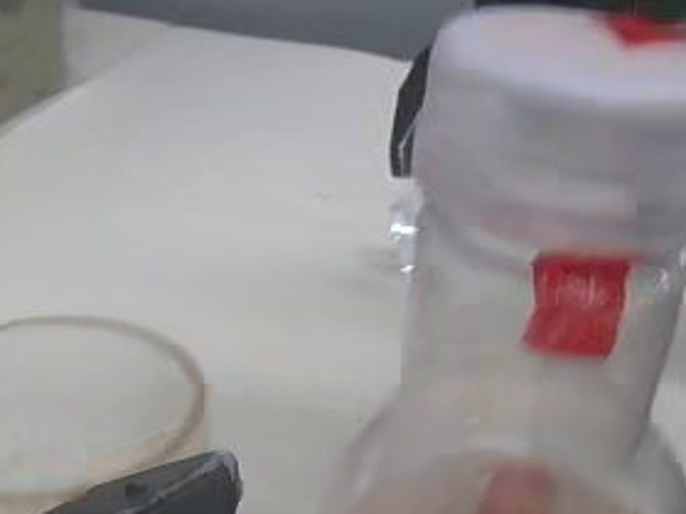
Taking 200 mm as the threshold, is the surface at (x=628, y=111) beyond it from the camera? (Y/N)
N
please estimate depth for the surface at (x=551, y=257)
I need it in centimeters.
11.6 cm
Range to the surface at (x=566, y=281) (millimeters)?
117 mm
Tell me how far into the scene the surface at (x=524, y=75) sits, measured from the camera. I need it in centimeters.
11.2 cm
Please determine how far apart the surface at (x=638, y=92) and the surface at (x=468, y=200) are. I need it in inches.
0.9 in
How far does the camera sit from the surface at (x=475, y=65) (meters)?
0.115 m
